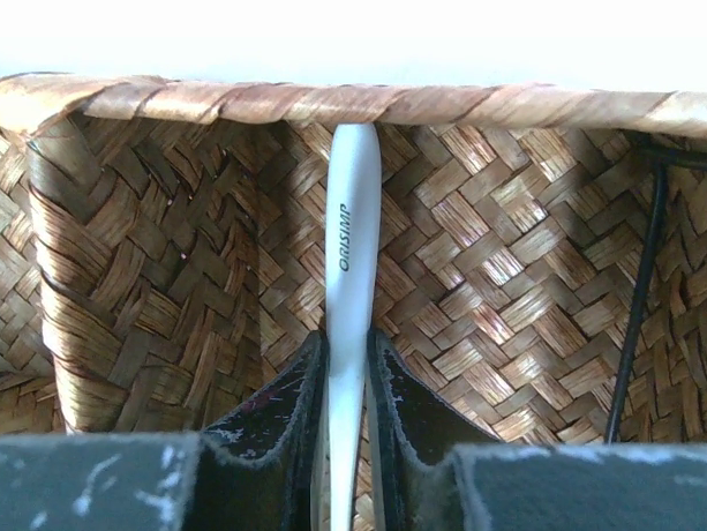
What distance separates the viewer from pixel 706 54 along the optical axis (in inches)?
4.63

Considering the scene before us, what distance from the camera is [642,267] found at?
0.127m

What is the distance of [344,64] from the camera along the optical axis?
0.440ft

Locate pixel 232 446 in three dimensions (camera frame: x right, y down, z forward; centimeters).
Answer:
(-1.7, 2.5, 6.9)

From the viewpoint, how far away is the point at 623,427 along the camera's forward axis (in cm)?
13.8

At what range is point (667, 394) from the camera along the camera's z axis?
0.370ft

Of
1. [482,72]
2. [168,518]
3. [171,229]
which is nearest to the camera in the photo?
[168,518]

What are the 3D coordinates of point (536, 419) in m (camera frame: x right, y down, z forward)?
(0.055, 0.047, 0.149)

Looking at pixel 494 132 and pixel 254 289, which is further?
pixel 254 289

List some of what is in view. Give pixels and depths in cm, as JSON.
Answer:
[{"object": "slim white toothbrush", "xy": [351, 255], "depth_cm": 13.1}]

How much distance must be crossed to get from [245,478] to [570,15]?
0.128 meters

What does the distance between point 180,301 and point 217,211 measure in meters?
0.024

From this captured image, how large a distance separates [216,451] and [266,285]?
119 millimetres

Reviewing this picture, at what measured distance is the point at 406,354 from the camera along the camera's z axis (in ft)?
0.495

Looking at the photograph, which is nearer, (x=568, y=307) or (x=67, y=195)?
(x=67, y=195)

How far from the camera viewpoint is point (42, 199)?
0.231ft

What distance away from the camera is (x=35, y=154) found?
6.9 cm

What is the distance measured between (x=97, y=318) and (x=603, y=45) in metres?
0.127
